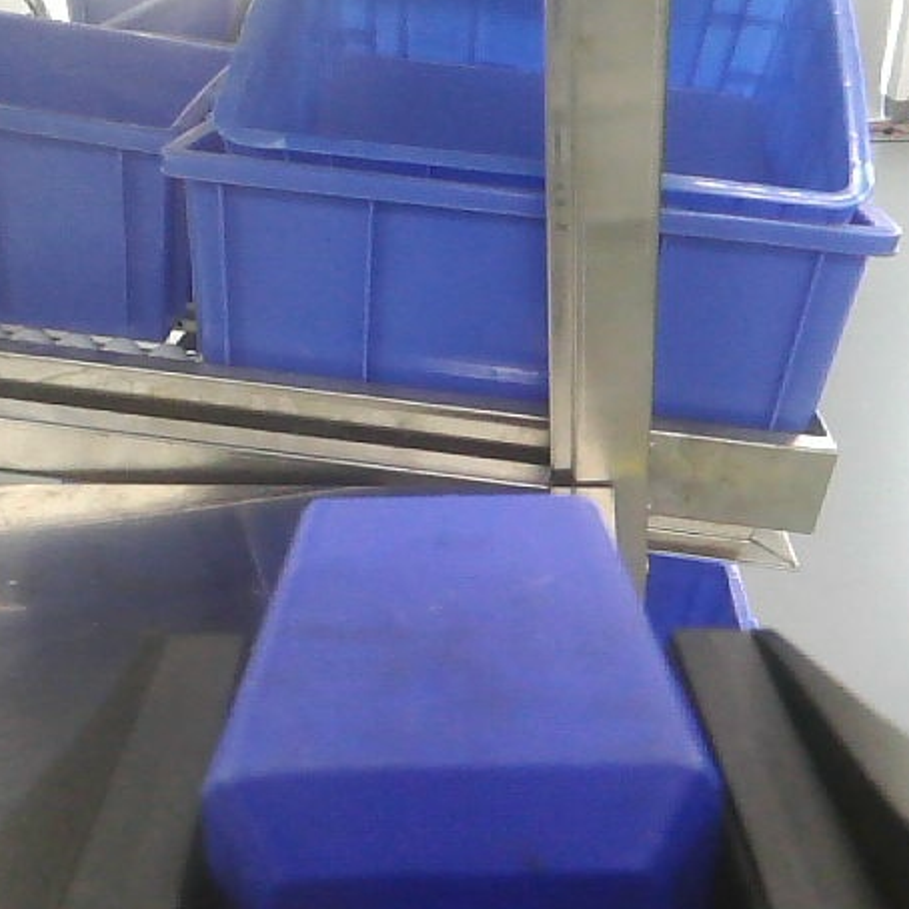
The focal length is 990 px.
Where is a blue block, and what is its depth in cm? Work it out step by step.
Location: (465, 753)
Endpoints: (231, 719), (693, 719)
Span in pixels = 693 - 231 = 462 px
Actual span ≈ 3.9 cm
Distance from the camera = focal length · actual span / span in pixels = 990 · 3.9 / 462 = 8.4 cm
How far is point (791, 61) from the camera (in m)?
0.819
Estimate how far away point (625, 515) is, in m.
0.648
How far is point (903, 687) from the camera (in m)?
1.485
